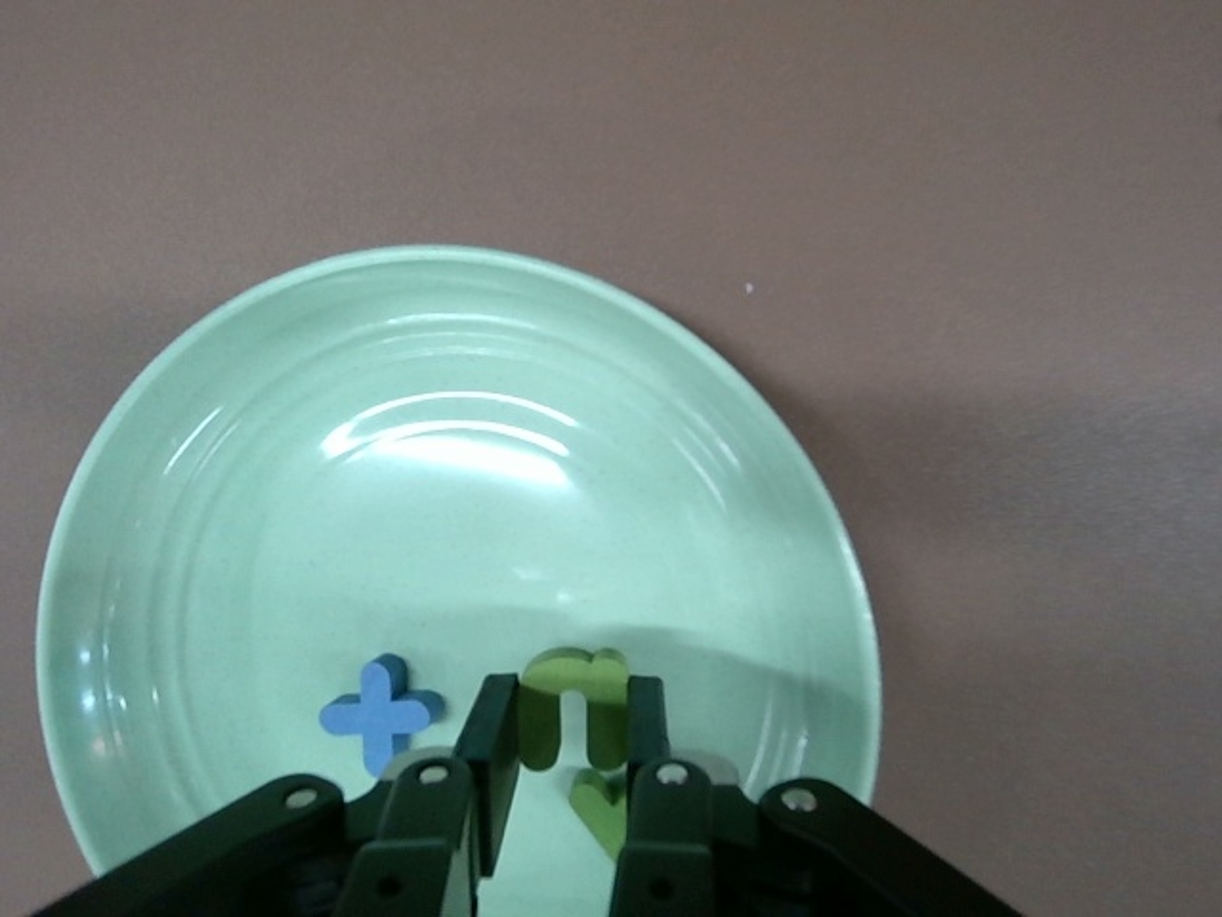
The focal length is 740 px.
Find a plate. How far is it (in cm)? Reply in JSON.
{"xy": [461, 463], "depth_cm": 18.6}
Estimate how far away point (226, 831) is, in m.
0.101
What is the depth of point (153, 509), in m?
0.185
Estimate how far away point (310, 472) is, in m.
0.189
